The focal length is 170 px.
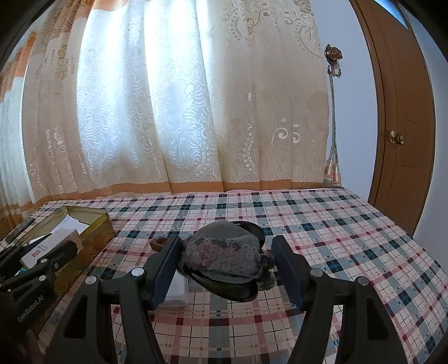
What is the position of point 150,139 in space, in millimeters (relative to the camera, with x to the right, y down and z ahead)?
(-195, -136, 398)

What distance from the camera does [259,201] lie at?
1.326 ft

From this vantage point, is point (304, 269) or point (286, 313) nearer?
point (304, 269)

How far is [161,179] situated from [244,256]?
421 mm

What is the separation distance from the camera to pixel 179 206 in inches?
15.62

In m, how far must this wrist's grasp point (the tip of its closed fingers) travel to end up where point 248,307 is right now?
0.097

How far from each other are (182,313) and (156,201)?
32.8 cm

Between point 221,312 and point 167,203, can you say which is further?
point 167,203

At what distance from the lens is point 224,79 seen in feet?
1.144

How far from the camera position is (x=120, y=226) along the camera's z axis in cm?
31.4

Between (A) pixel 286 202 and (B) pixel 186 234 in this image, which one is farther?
(A) pixel 286 202

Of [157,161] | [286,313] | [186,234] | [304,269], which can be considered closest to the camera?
[304,269]

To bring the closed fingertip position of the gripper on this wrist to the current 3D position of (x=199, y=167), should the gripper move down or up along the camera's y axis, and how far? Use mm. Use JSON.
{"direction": "up", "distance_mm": 104}

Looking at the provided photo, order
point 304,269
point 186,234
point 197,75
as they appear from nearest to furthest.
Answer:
1. point 304,269
2. point 186,234
3. point 197,75

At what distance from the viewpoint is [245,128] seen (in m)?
0.401

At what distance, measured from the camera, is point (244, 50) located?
1.019 feet

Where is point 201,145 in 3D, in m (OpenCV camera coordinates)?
(-0.061, -0.118, 0.411)

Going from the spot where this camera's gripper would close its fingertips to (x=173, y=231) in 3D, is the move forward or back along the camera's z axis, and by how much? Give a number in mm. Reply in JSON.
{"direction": "forward", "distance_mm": 175}

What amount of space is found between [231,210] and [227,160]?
0.459 ft

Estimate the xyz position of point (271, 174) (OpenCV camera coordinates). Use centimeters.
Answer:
(12.2, -5.0, 45.2)

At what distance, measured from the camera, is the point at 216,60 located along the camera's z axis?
328mm

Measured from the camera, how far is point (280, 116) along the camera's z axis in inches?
14.99

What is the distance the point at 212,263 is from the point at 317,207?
35.2cm

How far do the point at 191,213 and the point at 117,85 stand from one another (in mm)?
416

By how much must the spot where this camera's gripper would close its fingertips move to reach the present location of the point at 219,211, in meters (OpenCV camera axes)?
(-0.015, 0.003, 0.241)

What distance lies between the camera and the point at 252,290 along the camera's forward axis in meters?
0.081

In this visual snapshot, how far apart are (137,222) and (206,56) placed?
42.2 centimetres
